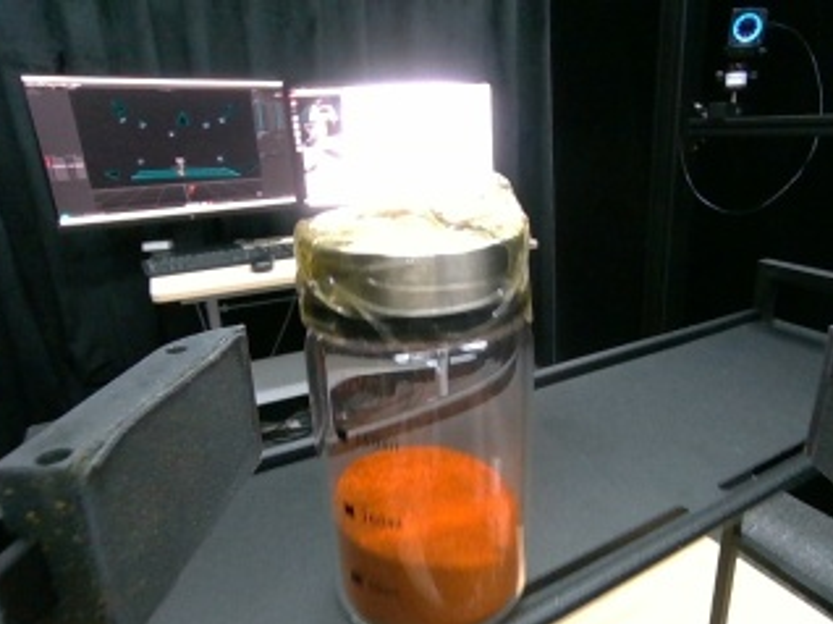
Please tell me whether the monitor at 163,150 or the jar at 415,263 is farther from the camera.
monitor
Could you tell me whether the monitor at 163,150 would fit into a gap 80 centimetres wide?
yes
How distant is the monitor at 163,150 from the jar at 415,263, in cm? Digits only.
153.3
